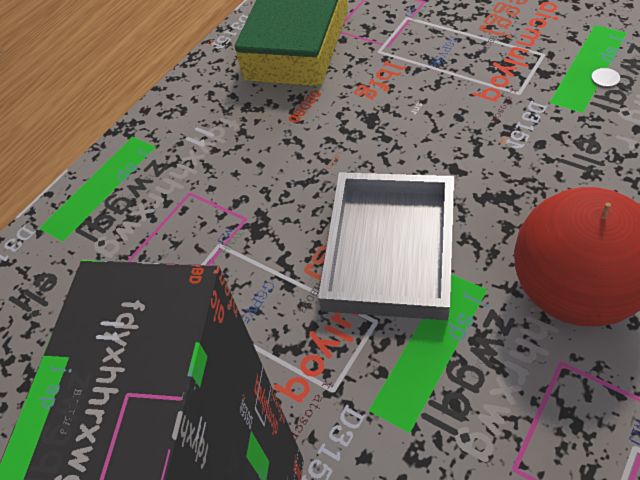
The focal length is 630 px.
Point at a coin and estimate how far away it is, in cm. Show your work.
Position in the image: (605, 78)
Edges: (591, 78), (619, 78)
Size in the image = 619 - 591 = 28 px
True size ~ 2.0 cm
Distance from the camera = focal length * true size / size in the image = 630 * 2.0 / 28 = 45.0 cm
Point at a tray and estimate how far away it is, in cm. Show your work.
Position in the image: (389, 246)
Edges: (327, 243), (451, 248)
Size in the image = sqrt((451 - 327)**2 + (248 - 243)**2) = 124 px
True size ~ 7.6 cm
Distance from the camera = focal length * true size / size in the image = 630 * 7.6 / 124 = 38.6 cm
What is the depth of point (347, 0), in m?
0.570
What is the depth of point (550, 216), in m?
0.331
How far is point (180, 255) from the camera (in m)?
0.423
